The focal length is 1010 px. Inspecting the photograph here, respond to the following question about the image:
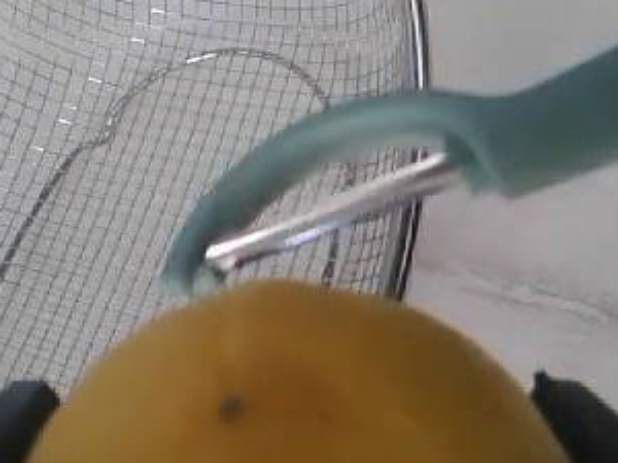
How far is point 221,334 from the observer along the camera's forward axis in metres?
0.088

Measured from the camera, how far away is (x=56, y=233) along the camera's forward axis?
1.217ft

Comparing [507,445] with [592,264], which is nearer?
[507,445]

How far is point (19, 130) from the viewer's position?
38.4cm

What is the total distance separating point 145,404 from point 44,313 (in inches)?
11.24

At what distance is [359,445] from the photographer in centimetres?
8.1

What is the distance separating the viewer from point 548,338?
300 millimetres

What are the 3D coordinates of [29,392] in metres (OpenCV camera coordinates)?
(-0.030, 0.017, 0.111)

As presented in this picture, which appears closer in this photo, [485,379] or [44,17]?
[485,379]

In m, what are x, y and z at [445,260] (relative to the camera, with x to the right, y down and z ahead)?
(0.043, 0.009, 0.321)

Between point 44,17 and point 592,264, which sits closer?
point 592,264

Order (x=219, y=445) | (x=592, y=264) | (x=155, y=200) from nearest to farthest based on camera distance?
(x=219, y=445), (x=592, y=264), (x=155, y=200)

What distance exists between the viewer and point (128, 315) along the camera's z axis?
1.143ft

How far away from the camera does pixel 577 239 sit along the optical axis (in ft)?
1.012

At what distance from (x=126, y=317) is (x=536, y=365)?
0.138m

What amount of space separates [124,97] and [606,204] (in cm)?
18.2

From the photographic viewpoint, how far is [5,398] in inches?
4.30

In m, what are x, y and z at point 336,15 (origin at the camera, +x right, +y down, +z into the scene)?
(0.010, -0.075, 0.347)

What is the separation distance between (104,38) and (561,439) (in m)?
0.315

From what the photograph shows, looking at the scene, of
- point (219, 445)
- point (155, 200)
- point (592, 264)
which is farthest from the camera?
point (155, 200)

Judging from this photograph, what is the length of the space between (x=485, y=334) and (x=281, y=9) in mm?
139

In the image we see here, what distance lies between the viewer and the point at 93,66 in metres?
0.387
